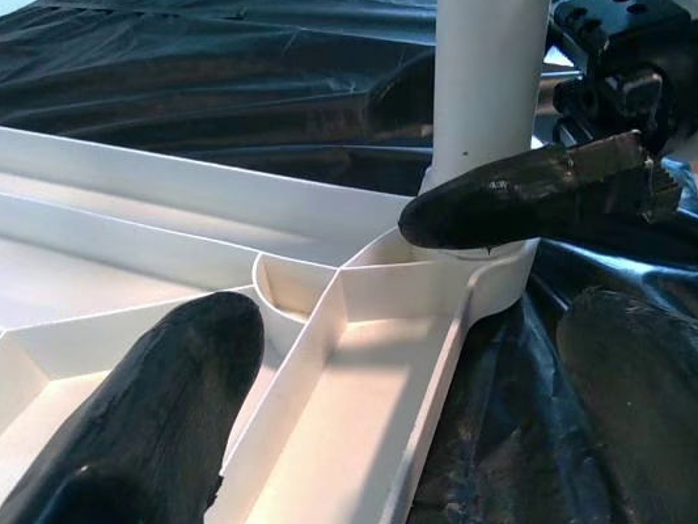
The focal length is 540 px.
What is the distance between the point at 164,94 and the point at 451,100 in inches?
10.73

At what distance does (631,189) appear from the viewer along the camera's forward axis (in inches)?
5.66

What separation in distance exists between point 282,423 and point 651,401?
0.114 meters

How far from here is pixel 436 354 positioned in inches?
7.19

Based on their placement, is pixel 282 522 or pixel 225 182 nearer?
pixel 282 522

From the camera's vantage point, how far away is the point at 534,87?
152 millimetres

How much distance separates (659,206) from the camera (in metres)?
0.150

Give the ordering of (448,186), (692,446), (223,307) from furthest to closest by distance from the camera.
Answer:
(448,186) → (223,307) → (692,446)

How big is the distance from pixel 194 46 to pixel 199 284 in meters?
0.267

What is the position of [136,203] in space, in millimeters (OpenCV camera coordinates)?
(-107, -29, 274)

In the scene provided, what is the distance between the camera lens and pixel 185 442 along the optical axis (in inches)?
2.66

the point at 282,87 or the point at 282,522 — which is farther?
the point at 282,87

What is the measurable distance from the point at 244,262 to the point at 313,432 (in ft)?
0.234

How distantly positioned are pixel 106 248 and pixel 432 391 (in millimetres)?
163

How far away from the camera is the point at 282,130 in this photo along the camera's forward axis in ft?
1.035

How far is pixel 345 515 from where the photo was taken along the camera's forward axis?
0.471ft

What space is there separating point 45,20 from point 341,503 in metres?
0.566

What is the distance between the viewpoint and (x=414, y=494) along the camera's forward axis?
148mm

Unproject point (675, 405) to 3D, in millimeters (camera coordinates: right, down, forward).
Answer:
(43, 19, 67)

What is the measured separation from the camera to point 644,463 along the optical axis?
0.243ft

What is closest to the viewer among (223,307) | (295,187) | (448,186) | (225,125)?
(223,307)

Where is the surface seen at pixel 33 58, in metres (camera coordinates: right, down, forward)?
(-0.260, -0.167, 0.450)

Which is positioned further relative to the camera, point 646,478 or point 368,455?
point 368,455
